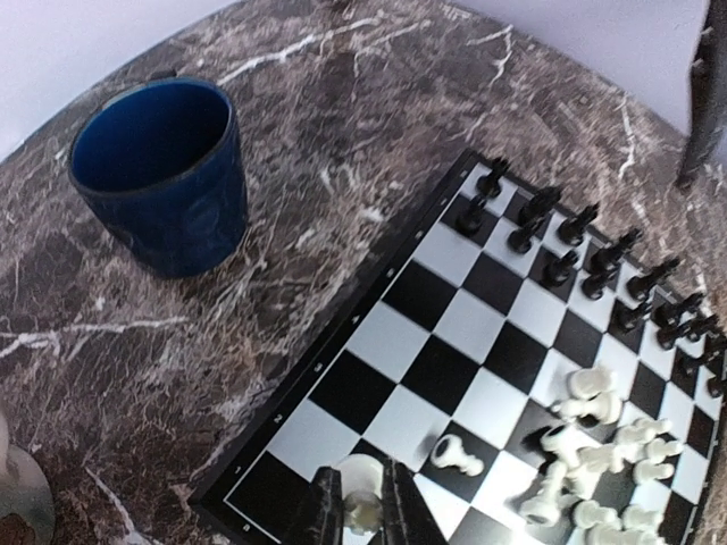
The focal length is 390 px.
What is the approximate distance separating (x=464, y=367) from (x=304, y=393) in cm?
8.1

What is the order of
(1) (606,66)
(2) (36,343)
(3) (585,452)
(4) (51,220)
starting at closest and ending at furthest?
(3) (585,452), (2) (36,343), (4) (51,220), (1) (606,66)

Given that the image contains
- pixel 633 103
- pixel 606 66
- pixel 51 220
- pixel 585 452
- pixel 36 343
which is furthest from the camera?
pixel 606 66

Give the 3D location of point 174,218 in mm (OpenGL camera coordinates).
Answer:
(-81, 25, -163)

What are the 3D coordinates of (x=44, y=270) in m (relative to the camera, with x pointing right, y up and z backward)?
(-0.214, 0.002, -0.211)

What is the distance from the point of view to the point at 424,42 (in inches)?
14.37

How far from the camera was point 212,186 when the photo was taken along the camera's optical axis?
16.7 centimetres

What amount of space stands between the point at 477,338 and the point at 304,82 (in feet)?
0.842

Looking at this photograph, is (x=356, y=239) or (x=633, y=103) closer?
(x=356, y=239)

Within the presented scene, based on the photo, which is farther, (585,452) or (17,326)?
(17,326)

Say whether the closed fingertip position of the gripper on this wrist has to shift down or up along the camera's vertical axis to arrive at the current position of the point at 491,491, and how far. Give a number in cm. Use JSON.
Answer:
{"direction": "down", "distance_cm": 5.1}

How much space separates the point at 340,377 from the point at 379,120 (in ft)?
0.675

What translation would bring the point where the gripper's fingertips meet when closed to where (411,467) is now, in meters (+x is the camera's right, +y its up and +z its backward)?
(0.024, -0.036, -0.073)

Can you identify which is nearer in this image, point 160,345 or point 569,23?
point 160,345

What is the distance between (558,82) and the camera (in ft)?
1.183

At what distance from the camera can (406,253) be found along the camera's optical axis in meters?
0.219

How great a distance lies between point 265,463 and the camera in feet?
0.530

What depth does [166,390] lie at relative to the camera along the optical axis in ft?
0.615

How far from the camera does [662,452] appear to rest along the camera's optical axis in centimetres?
15.9

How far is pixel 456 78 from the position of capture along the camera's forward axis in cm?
33.5

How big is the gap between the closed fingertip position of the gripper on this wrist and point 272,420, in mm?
90

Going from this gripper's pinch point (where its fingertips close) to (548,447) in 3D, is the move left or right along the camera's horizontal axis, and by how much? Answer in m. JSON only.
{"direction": "right", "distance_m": 0.093}

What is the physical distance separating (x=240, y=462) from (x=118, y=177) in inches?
6.65

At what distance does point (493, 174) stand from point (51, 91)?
16.73 inches

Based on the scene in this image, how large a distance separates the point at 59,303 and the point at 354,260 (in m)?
0.195

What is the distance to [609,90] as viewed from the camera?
0.374 metres

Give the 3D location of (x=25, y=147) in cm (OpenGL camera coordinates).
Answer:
(-31.0, 12.0, -26.4)
